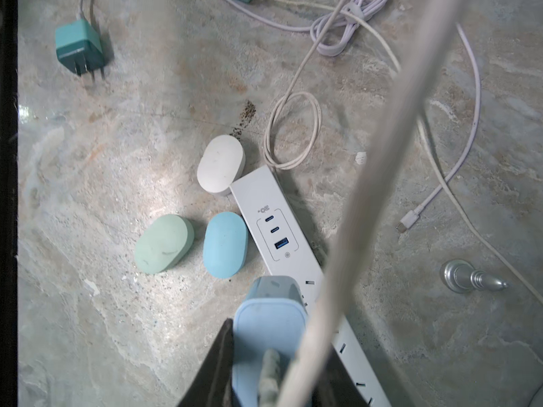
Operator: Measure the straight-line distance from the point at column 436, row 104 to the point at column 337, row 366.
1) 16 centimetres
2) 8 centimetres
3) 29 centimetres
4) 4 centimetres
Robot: 3)
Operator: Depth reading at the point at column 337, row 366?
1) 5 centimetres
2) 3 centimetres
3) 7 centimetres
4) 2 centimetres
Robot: 3)
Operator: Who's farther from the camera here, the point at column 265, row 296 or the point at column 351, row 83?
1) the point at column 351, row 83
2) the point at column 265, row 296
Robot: 1)
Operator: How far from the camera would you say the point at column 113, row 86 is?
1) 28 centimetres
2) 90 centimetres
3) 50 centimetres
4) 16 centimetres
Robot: 1)
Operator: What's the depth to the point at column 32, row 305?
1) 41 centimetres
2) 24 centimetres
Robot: 2)
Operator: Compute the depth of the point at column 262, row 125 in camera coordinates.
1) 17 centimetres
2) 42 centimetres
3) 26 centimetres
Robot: 3)
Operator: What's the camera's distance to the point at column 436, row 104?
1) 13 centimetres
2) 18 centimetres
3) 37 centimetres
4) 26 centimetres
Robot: 4)
